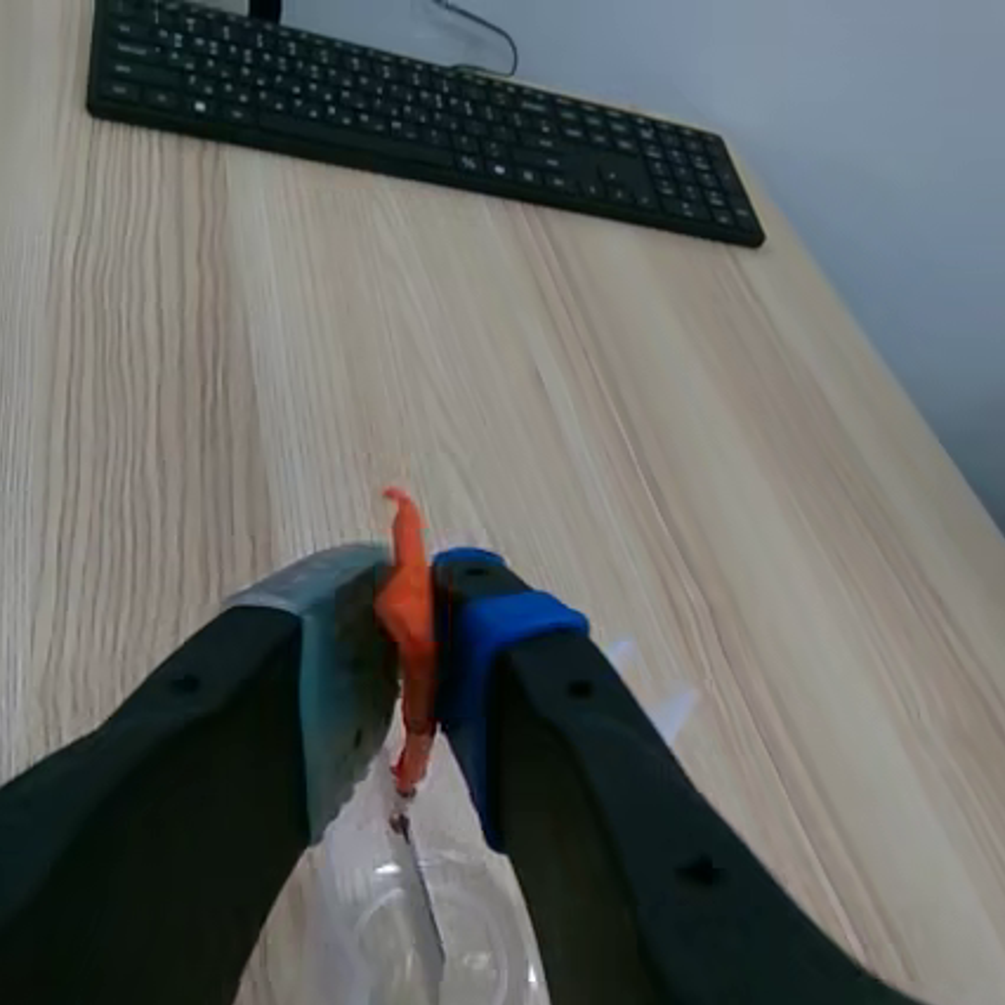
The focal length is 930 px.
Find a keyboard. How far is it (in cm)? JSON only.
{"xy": [185, 69], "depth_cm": 49.6}
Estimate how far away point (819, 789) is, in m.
0.36
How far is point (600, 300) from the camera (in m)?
0.52
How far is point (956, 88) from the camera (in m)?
0.63
